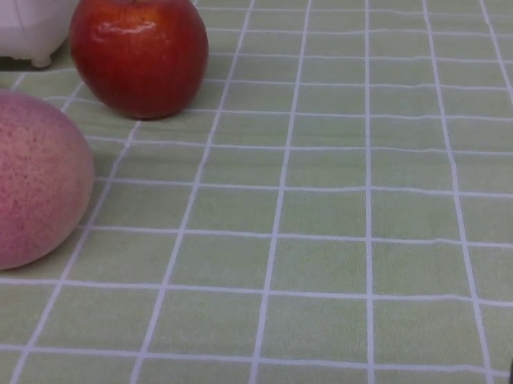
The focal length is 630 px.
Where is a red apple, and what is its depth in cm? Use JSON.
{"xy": [139, 47], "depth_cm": 35.2}
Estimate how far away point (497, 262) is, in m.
0.30
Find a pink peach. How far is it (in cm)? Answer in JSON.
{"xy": [1, 179], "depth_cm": 26.2}
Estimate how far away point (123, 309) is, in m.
0.28
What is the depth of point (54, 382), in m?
0.26
